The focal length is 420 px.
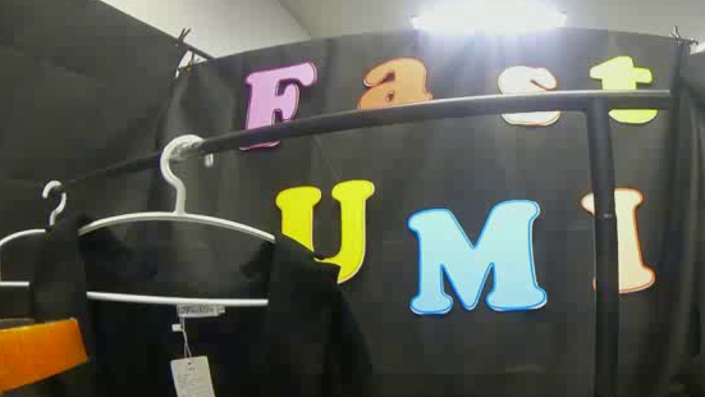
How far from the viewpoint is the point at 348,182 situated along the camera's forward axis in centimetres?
118.7

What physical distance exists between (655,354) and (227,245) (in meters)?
0.985

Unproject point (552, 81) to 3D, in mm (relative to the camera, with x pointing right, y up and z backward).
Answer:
(564, 417, -1078)

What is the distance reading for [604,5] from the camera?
2.368 meters

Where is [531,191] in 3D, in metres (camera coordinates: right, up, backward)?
(0.456, 0.025, -0.977)

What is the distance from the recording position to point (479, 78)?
116.8cm

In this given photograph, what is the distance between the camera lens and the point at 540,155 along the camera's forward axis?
100.1cm

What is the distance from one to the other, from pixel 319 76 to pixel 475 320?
1.011 meters

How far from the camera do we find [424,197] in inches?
42.73

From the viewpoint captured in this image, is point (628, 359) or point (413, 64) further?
point (413, 64)

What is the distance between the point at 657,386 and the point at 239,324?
0.972 m

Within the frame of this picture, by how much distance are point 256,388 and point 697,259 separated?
0.991 metres

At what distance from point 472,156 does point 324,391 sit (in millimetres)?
830

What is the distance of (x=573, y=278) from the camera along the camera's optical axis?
0.862 metres

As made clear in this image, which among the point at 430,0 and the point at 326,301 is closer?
the point at 326,301

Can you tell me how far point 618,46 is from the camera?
3.390ft

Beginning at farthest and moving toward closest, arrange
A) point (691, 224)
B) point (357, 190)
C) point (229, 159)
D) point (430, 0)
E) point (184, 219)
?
point (430, 0) → point (229, 159) → point (357, 190) → point (691, 224) → point (184, 219)

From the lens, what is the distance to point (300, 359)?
0.429 m

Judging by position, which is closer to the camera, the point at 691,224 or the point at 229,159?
the point at 691,224

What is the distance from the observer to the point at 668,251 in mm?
778

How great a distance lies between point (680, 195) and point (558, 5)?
2.522 metres

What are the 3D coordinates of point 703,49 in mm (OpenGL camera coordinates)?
(941, 551, -793)

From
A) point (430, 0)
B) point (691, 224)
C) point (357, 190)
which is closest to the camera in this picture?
point (691, 224)
